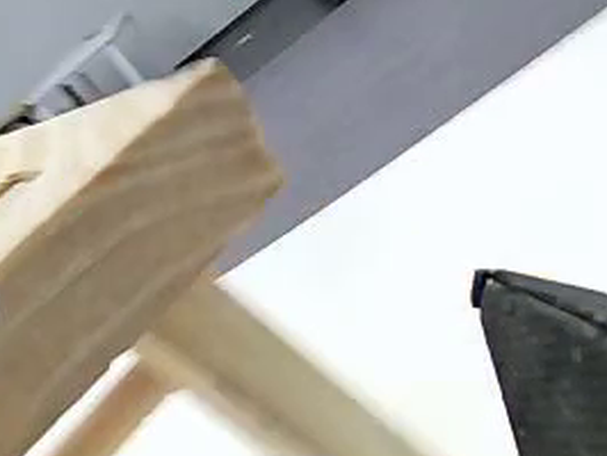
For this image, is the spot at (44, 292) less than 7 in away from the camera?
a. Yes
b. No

a

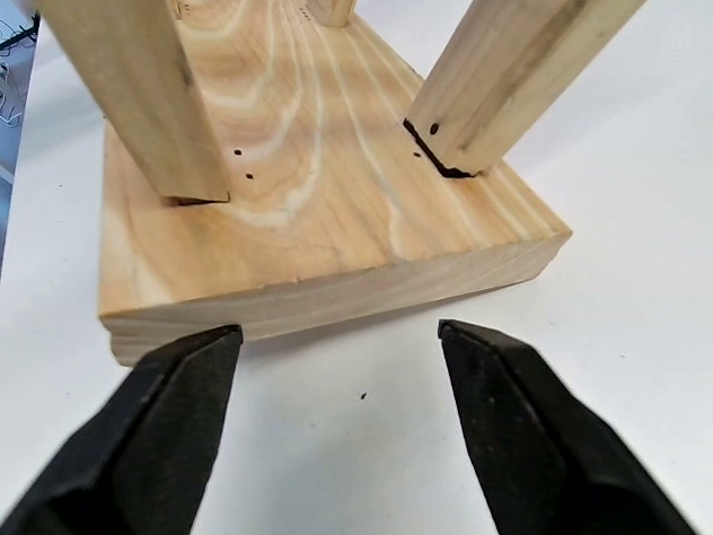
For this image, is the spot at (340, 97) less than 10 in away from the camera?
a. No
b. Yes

b

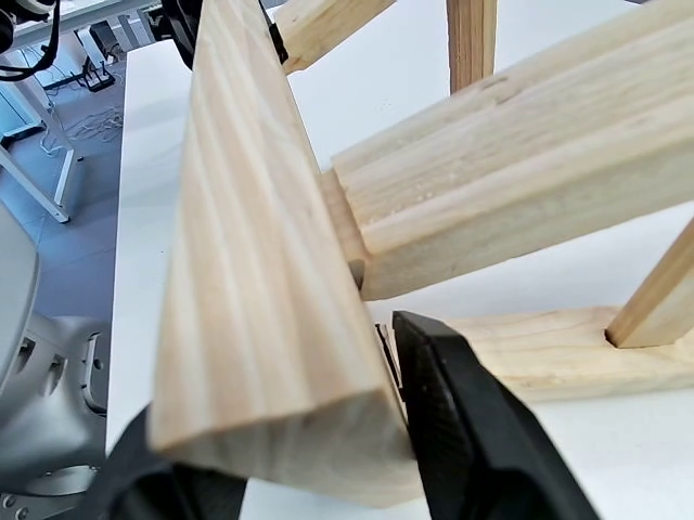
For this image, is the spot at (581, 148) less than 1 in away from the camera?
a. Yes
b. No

b

